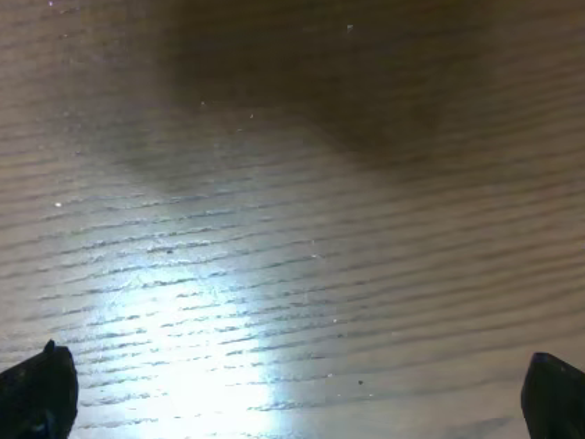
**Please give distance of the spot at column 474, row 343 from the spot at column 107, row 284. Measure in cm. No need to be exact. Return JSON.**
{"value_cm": 13}

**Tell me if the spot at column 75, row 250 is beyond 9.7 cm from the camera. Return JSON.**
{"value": true}

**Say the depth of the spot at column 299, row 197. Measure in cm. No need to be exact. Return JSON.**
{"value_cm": 15}

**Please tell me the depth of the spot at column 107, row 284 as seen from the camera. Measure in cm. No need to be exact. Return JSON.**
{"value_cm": 15}

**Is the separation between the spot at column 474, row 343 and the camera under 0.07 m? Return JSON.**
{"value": false}

